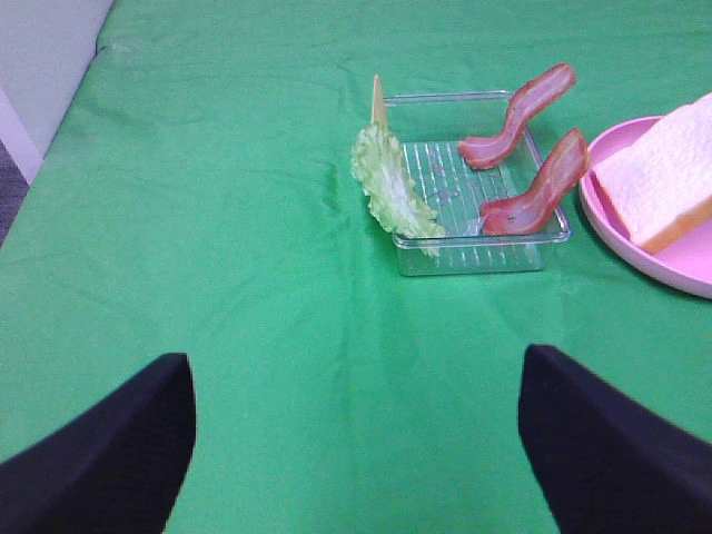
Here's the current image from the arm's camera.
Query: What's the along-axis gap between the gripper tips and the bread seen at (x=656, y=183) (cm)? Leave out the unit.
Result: 35.9
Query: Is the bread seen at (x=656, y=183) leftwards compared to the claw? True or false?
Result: False.
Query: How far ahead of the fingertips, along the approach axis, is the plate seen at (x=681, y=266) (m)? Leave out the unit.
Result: 0.305
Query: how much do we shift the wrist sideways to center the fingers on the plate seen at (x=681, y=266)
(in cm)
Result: right by 26.8
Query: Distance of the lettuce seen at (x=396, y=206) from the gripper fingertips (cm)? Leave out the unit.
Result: 31.1
